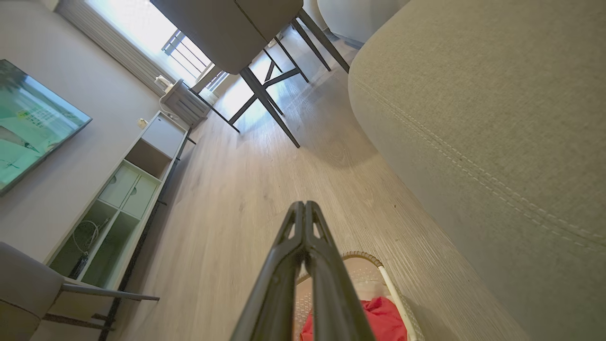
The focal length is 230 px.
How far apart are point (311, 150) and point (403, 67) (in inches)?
28.46

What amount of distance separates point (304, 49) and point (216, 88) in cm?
208.5

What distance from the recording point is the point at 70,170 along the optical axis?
1.819m

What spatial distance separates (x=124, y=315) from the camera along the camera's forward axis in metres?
1.368

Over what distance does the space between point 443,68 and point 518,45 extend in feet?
0.223

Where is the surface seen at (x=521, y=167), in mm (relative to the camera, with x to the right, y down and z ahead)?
(174, -1, 179)

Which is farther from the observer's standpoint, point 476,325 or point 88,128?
point 88,128

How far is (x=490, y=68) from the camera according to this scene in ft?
0.679

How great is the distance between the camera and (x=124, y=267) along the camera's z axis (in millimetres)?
1382

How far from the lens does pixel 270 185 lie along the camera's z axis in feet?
3.581

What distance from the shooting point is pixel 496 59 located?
206mm

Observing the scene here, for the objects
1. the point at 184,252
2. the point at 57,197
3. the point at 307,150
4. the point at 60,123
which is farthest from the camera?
the point at 60,123

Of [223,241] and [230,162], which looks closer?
[223,241]

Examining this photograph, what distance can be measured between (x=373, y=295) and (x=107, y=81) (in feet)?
12.068

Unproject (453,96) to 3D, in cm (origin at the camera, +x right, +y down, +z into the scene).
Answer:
(15.4, -7.4, 23.4)

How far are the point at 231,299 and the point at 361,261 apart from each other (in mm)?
611

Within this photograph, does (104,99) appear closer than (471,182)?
No

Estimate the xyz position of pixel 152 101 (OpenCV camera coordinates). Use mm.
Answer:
(-2127, -963, 3264)

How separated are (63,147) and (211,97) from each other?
6.680ft

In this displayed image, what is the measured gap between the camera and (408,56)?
12.36 inches

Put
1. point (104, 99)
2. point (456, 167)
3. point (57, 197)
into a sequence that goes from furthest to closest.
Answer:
point (104, 99) → point (57, 197) → point (456, 167)

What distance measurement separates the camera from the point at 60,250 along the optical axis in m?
1.403

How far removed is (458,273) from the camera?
433 millimetres
